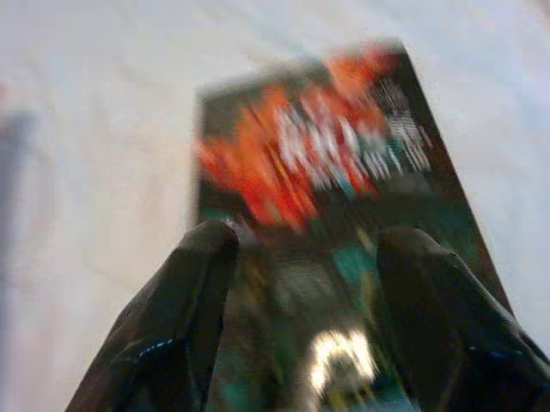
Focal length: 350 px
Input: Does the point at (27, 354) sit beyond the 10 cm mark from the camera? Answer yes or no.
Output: Yes
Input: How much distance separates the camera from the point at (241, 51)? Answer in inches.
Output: About 10 in
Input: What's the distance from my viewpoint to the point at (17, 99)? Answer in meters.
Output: About 0.29 m
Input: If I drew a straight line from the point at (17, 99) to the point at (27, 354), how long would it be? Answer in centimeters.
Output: About 23 cm
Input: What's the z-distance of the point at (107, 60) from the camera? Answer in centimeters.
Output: About 29 cm
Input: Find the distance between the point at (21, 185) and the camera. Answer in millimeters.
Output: About 240 mm
